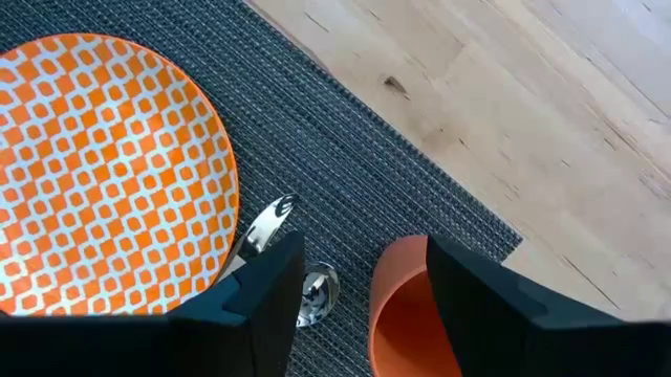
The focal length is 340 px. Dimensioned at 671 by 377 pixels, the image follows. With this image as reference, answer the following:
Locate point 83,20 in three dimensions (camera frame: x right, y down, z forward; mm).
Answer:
(-186, -126, 248)

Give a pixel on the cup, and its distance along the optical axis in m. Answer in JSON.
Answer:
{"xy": [408, 313], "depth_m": 0.235}

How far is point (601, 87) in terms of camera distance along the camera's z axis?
24.3 cm

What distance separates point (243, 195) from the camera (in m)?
0.253

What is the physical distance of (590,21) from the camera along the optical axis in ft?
0.787

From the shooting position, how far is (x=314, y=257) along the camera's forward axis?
0.835ft

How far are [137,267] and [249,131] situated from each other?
131mm

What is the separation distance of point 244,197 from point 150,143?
7.8 cm

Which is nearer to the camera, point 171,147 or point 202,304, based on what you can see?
point 202,304

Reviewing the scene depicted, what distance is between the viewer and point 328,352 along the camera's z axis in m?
0.259

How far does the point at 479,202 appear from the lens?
0.250 meters

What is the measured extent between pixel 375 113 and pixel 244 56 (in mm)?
105

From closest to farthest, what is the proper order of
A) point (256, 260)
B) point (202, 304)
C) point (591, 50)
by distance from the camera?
point (202, 304), point (256, 260), point (591, 50)

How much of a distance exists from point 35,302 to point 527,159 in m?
0.378

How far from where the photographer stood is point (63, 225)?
0.251 meters

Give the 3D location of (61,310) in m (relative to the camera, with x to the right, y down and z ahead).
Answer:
(-0.204, 0.089, 0.249)

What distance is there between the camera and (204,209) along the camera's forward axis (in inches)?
9.59

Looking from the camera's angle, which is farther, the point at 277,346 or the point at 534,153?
the point at 534,153
